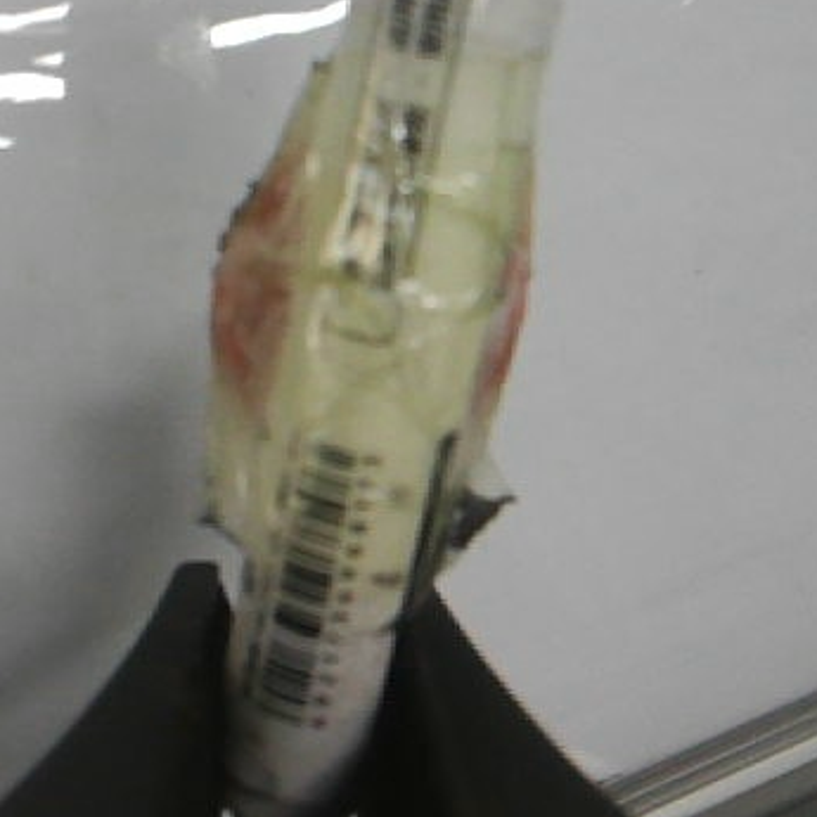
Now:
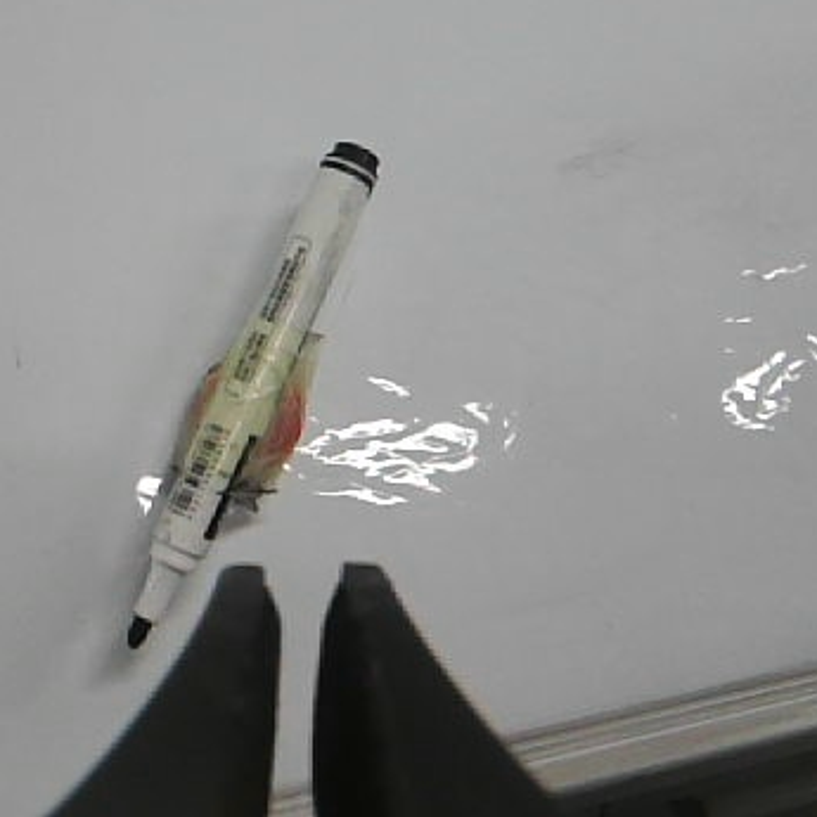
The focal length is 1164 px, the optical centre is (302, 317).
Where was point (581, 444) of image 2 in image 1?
[743, 335]
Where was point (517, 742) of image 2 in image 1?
[631, 775]
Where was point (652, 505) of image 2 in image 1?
out of view
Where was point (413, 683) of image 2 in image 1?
on the gripper
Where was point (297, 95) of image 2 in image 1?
out of view
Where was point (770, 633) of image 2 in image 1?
out of view
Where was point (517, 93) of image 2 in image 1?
out of view
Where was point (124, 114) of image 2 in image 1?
out of view
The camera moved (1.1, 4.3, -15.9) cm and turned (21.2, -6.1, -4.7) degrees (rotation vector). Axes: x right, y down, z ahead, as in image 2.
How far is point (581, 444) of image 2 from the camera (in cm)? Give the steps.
Match in image 1: (743, 335)
Lens distortion: small
With the camera's turn undone = (743, 335) rotated by (-21.2, 6.1, 4.7) degrees = (917, 851)
Parallax in y = 851 - 444 = 407 px
Pixels from centre = 851 - 317 = 534 px
Depth = (focal length * move down - pixels from centre * move ahead) / parallax = (1164 * 4.3 - 534 * (-15.9)) / 407 = (5005.2 - (-8490.6)) / 407 = 13495.8 / 407 = 33.2 cm
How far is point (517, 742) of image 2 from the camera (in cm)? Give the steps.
Match in image 1: (631, 775)
Lens distortion: small
With the camera's turn undone = (631, 775) rotated by (-21.2, 6.1, 4.7) degrees = (812, 1472)
Parallax in y = 1472 - 742 = 730 px
Pixels from centre = 1472 - 317 = 1155 px
Depth = (focal length * move down - pixels from centre * move ahead) / parallax = (1164 * 4.3 - 1155 * (-15.9)) / 730 = (5005.2 - (-18364.5)) / 730 = 23369.7 / 730 = 32.0 cm
